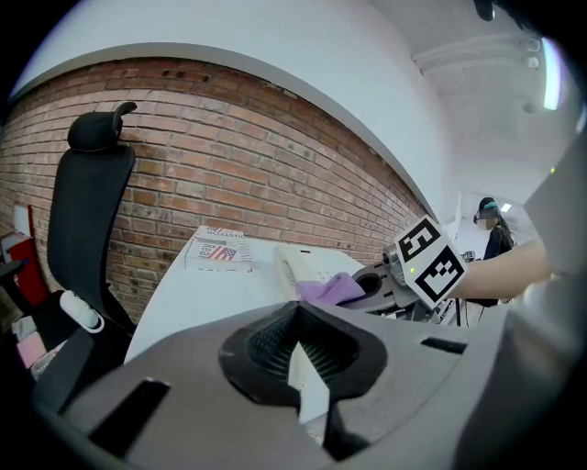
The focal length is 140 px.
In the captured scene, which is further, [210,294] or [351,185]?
[351,185]

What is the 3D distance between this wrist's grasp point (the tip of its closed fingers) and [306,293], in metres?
0.124

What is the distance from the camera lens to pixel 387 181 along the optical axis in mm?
925

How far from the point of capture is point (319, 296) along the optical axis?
0.199 m

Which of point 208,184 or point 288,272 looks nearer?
point 288,272

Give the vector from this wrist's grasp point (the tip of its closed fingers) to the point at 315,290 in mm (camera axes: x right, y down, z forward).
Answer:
(27, 40, 108)

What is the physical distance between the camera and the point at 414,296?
0.396ft

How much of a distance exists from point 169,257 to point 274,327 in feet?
2.231

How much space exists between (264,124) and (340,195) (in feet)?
1.765

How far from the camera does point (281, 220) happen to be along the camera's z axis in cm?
66.2

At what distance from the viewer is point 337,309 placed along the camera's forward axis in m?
0.092

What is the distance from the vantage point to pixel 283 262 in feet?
1.066

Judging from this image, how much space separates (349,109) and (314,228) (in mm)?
615

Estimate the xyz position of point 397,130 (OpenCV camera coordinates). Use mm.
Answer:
(647, -651, 631)

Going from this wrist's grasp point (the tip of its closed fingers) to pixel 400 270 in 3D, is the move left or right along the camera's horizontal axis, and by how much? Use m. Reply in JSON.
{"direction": "right", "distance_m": 0.130}

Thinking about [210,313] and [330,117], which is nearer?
[210,313]

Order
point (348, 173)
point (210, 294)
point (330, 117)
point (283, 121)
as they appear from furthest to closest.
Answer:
point (348, 173), point (330, 117), point (283, 121), point (210, 294)

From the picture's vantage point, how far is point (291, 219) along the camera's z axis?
68.2 cm

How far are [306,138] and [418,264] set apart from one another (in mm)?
682

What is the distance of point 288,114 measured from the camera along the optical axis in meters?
0.510

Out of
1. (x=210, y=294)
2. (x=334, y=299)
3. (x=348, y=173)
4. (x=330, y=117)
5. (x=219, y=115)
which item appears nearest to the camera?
(x=334, y=299)

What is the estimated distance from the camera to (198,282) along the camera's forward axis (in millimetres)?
255

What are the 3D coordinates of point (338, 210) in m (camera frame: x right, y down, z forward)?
(0.262, -0.139, 0.796)

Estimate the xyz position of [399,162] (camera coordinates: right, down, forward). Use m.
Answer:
(0.694, -0.473, 0.732)

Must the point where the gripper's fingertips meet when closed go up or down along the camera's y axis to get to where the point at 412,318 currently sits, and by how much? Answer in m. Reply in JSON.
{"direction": "down", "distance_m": 0.055}

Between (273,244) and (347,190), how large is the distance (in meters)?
0.534

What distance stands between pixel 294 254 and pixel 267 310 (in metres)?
0.248
